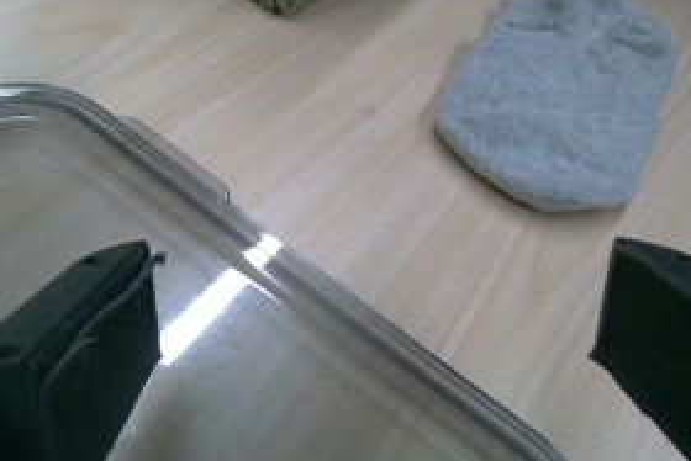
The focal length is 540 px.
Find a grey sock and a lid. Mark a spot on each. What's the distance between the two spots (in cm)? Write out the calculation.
Grey sock: at (549, 122), depth ≈ 19.9 cm
Lid: at (304, 422), depth ≈ 12.5 cm
Difference across the image ≈ 12.3 cm
Depth difference = 19.9 - 12.5 = 7.4 cm
Total distance = √(difference across the image² + depth difference²) = √(12.3² + 7.4²) = 14.4 cm
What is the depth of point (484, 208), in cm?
17.3
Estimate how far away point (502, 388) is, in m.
0.14
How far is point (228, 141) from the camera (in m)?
0.17
